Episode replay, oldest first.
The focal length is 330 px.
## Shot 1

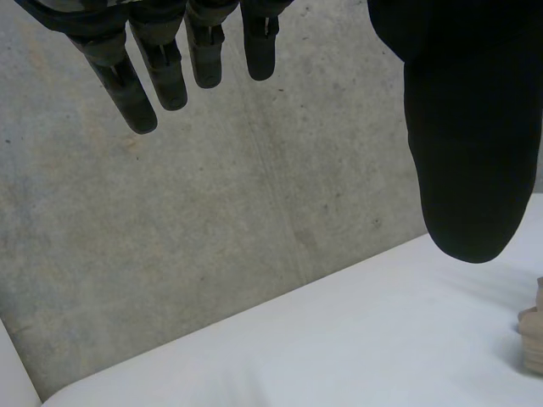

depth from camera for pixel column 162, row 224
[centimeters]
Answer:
67.1 cm.
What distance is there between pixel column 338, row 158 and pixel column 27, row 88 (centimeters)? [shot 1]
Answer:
62.0 cm.
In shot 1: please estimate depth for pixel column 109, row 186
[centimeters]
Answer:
64.0 cm.
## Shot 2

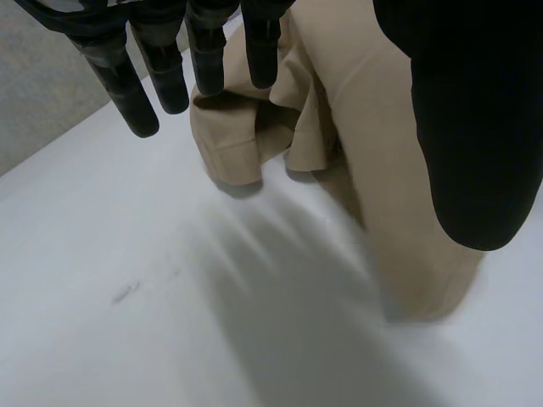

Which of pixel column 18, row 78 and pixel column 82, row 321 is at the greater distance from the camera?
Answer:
Pixel column 18, row 78.
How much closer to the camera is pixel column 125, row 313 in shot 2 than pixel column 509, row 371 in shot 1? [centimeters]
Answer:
10.9 cm.
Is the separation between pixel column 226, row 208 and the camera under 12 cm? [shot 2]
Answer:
Nope.
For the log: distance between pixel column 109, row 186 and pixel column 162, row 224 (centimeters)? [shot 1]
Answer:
12.2 cm.
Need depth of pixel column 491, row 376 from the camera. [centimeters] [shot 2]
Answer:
15.7 cm.
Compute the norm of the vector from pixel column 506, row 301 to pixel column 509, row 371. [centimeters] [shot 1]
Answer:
15.2 cm.
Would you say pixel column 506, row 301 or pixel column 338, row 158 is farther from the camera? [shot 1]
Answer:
Pixel column 338, row 158.
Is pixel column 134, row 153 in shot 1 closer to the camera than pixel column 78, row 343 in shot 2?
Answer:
Nope.
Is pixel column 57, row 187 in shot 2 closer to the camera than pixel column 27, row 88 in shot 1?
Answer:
Yep.
